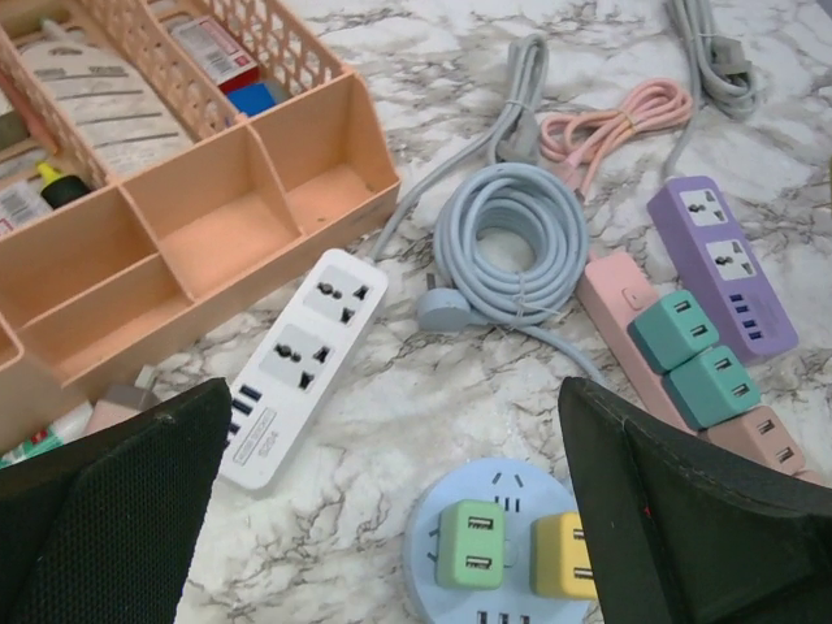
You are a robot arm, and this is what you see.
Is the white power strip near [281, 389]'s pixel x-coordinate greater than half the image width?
No.
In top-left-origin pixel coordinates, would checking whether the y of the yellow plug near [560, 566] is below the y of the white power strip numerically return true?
No.
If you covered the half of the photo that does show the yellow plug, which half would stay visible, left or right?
Left.
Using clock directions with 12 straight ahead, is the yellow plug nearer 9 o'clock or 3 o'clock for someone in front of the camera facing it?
9 o'clock.
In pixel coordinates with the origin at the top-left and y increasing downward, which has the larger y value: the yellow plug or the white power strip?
The yellow plug.
